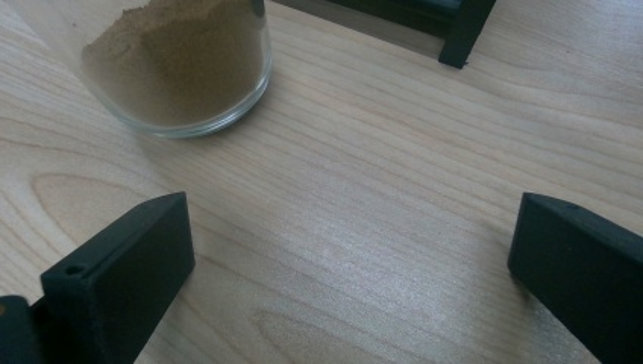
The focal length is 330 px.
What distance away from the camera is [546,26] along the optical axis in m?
0.112

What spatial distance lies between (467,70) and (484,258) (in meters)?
0.060

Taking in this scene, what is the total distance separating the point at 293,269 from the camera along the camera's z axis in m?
0.076

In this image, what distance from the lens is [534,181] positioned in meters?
0.085

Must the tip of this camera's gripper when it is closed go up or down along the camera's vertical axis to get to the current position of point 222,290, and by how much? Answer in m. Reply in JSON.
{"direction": "down", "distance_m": 0.018}

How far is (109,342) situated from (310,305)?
38 mm

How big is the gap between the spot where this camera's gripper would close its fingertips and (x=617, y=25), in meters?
0.111

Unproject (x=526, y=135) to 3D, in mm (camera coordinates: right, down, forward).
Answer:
(58, -13, 92)

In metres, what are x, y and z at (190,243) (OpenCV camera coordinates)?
(-0.027, 0.013, 0.067)

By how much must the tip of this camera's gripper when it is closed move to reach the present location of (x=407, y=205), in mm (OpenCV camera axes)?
(13, -1, -30)

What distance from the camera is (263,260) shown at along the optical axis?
3.03 inches

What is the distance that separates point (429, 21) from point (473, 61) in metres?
0.019

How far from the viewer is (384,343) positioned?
0.225 ft

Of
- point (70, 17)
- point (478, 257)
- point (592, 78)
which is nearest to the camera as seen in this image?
point (70, 17)

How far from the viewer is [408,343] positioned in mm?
69

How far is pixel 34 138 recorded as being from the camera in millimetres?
94

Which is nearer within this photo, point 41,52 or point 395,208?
point 395,208

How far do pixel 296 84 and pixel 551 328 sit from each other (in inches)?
3.50

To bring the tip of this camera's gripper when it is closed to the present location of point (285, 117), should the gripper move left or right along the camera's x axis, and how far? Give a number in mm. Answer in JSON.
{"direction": "left", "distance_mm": 19}

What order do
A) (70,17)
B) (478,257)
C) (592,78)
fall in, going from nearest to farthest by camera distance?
(70,17) → (478,257) → (592,78)

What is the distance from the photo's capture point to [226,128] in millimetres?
94

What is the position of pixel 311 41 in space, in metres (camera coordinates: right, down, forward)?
(-0.003, -0.047, 0.109)

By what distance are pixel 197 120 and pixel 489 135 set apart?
78mm

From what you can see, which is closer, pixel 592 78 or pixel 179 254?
pixel 179 254

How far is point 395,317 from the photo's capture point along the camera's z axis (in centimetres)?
7.1

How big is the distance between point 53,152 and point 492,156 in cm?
12.1
